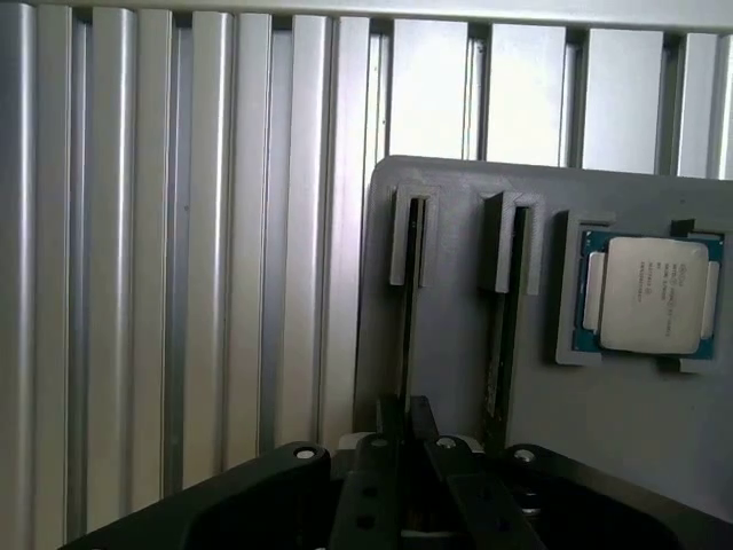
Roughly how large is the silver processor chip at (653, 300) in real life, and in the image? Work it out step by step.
Real span ≈ 4.2 cm
Opposite edges: (648, 353), (659, 239)
Span in pixels = √((659 − 648)² + (353 − 239)²) = 115 px
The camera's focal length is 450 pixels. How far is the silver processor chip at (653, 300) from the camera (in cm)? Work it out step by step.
Distance = focal length × real span / span in pixels = 450 × 4.2 / 115 = 16.4 cm
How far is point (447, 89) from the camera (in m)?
0.182
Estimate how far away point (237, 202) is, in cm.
18.4
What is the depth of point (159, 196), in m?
0.183
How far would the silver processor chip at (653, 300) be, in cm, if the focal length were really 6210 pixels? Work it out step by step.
Distance = focal length × real span / span in pixels = 6210 × 4.2 / 115 = 226.8 cm
